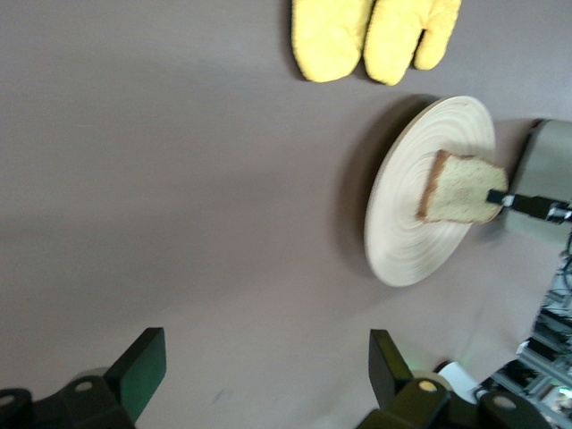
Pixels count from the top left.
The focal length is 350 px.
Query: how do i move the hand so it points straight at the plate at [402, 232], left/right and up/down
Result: The offset is 7.5 inches right and 0.2 inches up.
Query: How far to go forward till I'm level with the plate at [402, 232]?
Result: About 15.3 inches along the axis.
